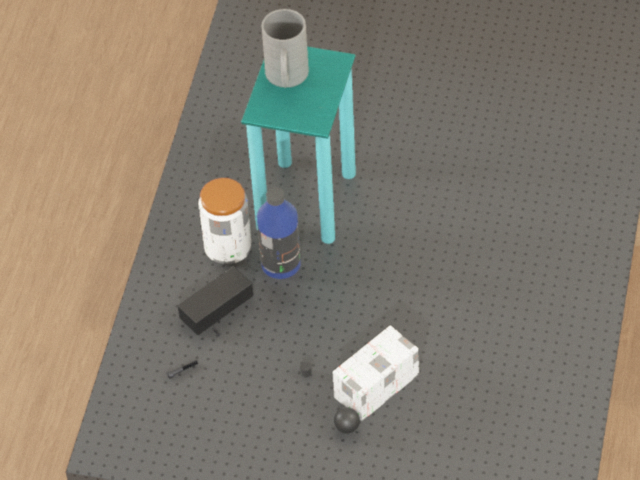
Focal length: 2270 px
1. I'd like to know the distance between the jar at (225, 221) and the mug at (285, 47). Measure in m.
About 0.33 m.
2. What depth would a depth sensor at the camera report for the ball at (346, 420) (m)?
Roughly 3.66 m from the viewpoint.
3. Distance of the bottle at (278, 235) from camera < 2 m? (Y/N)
N
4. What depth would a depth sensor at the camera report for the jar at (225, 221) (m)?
Maybe 3.82 m.
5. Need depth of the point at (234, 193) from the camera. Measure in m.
It's 3.82 m away.
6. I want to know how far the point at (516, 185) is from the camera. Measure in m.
Depth: 4.00 m.
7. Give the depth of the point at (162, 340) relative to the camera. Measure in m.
3.82 m from the camera.
